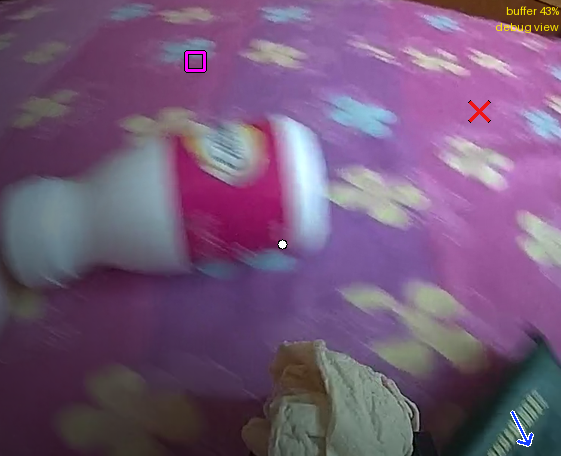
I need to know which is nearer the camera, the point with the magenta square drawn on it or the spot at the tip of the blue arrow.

spot at the tip of the blue arrow

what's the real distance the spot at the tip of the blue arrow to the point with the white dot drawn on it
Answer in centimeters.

10

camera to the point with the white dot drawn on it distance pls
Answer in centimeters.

16

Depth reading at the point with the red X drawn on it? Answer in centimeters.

28

